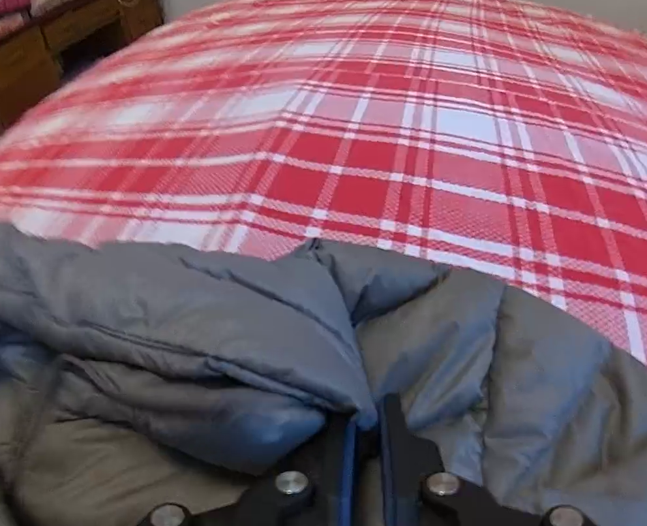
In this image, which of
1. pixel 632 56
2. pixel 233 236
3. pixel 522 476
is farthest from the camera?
pixel 632 56

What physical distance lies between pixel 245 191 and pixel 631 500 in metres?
0.238

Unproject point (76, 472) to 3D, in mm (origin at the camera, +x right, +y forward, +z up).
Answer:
(-87, 104, -68)

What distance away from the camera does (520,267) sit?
6.95 inches

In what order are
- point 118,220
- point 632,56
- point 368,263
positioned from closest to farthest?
point 368,263 → point 118,220 → point 632,56

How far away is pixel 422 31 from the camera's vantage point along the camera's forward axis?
1.540 feet

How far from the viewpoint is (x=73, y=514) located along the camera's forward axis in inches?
3.49

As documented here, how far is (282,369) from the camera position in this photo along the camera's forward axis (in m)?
0.098

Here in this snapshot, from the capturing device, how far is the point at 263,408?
93 mm

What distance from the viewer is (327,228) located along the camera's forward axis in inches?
8.20

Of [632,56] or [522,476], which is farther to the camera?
[632,56]

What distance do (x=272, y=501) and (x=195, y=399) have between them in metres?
0.043

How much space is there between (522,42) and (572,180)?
1.209ft

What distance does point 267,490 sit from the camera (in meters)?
0.071

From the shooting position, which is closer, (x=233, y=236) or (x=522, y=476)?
(x=522, y=476)

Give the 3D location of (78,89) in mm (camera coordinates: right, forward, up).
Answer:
(-414, 534, 299)

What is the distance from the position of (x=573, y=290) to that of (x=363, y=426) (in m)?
0.129

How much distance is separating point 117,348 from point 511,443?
0.127 meters

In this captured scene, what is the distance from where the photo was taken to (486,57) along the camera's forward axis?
39.0cm

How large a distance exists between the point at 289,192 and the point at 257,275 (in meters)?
0.101

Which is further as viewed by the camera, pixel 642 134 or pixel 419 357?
pixel 642 134

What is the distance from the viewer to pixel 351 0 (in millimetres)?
688

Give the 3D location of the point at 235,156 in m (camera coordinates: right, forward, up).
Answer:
(-0.062, 0.272, 0.076)
